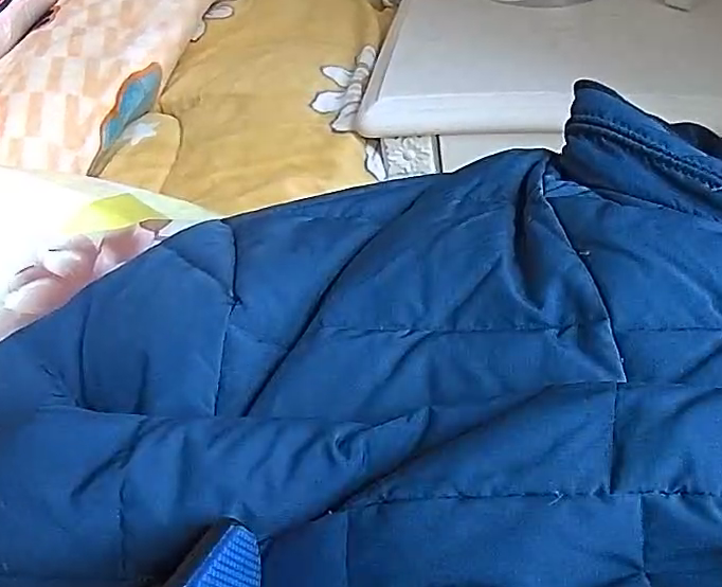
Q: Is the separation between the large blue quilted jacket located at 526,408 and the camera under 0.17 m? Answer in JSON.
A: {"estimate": true}
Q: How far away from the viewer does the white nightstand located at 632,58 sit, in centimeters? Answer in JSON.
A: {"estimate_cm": 53.2}
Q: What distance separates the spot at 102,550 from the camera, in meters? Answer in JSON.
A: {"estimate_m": 0.119}
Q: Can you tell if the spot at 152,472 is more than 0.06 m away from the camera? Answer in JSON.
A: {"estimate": true}
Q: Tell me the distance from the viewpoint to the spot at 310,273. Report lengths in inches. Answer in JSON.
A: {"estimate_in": 6.5}
